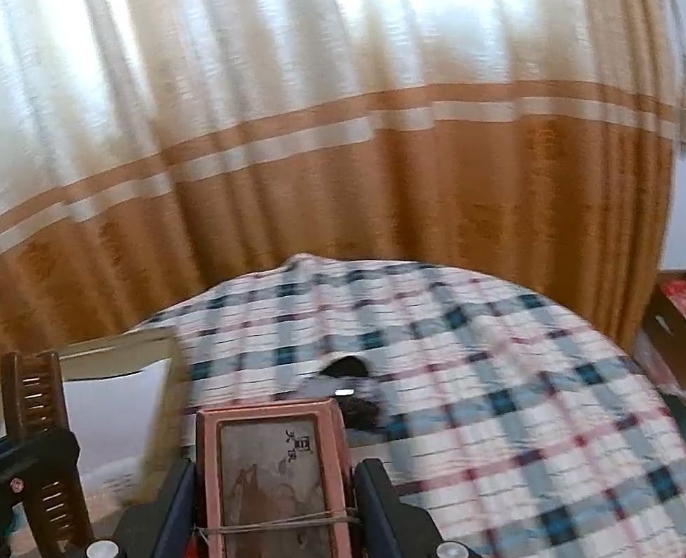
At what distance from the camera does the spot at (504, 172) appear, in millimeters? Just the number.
708

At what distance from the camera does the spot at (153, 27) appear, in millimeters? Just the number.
521

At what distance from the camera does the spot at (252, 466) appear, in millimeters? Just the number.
103

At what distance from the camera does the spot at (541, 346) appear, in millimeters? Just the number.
328

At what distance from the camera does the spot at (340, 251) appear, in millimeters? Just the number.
679

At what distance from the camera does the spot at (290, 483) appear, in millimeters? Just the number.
101

